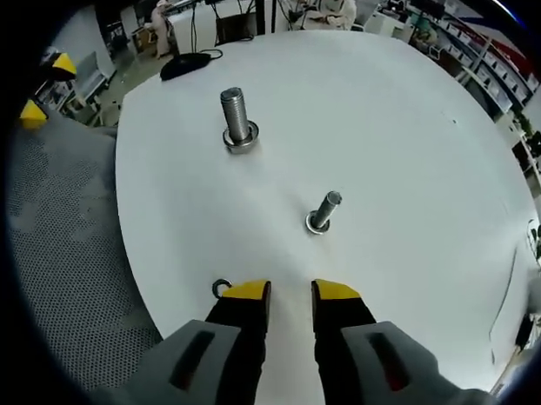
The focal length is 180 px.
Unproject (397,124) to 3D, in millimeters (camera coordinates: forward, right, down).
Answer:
(198, 177, -111)

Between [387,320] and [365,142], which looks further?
[365,142]

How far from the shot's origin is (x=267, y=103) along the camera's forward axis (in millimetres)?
213

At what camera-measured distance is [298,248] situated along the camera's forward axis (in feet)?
0.48

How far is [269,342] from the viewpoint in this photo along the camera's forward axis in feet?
0.39

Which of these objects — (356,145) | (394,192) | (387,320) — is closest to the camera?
(387,320)

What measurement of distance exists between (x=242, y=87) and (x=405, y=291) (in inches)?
12.81

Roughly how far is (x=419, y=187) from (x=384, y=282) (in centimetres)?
11.9

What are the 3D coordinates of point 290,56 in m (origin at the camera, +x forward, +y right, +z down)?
(0.275, 0.034, -0.288)

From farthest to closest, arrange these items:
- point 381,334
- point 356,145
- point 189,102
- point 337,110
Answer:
point 189,102
point 337,110
point 356,145
point 381,334

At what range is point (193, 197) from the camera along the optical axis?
0.17 meters

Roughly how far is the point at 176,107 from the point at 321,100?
212 millimetres

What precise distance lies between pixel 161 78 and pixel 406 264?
19.69 inches

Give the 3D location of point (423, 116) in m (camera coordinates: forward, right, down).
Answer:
(0.210, 0.261, -0.150)

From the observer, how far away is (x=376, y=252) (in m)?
0.14

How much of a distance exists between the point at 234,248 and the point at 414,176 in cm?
21.1

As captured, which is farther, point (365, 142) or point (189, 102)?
point (189, 102)

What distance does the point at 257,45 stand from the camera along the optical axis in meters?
0.31

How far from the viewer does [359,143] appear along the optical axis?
0.18m

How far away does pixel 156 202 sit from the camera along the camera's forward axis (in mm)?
168

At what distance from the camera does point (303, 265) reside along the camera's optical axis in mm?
141

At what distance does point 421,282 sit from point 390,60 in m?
0.53

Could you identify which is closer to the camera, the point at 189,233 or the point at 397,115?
the point at 189,233
